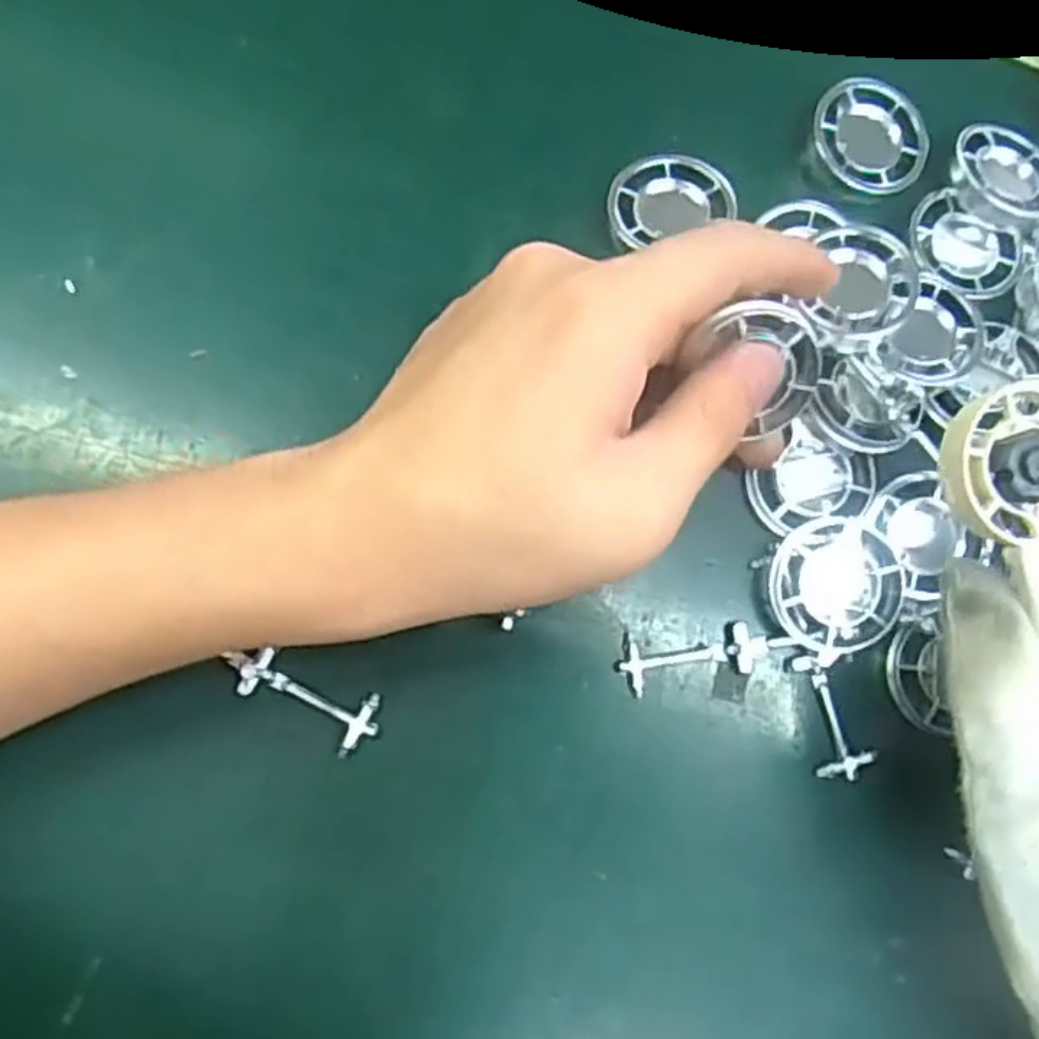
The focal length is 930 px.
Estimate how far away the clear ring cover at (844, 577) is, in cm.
27.4
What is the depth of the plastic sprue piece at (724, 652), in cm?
27.2
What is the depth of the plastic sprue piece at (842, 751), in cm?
27.5
